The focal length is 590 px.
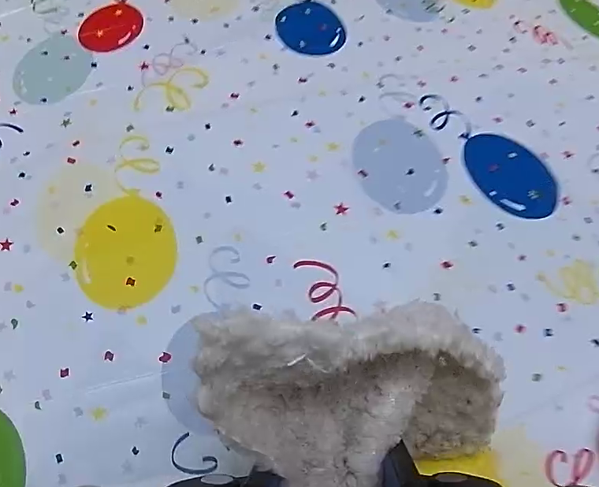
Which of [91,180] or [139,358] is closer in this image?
[139,358]

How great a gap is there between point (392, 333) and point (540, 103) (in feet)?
0.724

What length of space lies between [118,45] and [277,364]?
0.225 m

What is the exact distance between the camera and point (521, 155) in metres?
0.272

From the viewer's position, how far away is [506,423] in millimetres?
205

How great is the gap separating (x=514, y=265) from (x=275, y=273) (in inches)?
3.98

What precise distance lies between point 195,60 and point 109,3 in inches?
2.88

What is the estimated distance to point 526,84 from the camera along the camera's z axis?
299 millimetres

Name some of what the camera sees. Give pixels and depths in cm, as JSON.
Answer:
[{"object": "fluffy cream-white towel", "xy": [338, 384], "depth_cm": 12.6}, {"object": "balloon-print tablecloth", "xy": [101, 140], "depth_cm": 25.2}]

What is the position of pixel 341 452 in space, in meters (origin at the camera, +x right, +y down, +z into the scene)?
(0.009, 0.044, 0.119)

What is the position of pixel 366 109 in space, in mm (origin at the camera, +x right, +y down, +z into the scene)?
(31, -64, 275)

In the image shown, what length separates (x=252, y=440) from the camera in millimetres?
119

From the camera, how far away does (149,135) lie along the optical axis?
0.255 metres

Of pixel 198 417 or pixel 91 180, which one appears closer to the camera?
pixel 198 417

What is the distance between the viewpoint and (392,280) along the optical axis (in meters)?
0.230

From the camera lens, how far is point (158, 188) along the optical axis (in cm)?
24.2

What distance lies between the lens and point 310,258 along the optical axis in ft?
0.761

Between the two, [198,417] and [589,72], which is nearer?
[198,417]
